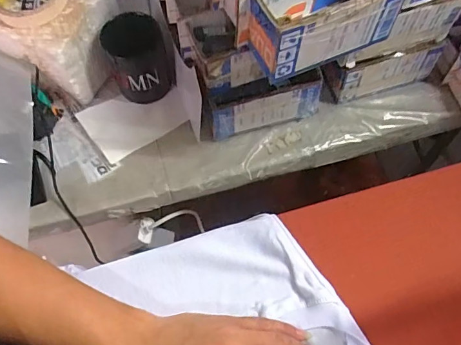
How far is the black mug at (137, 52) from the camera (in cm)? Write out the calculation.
Opposite edges: (119, 13), (157, 101)
Physical size ≈ 13.5 cm
Size in pixels = √((157 - 119)² + (101 - 13)²) = 96 px
Focal length ≈ 440 px
Depth = focal length × physical size / size in pixels = 440 × 13.5 / 96 = 61.9 cm
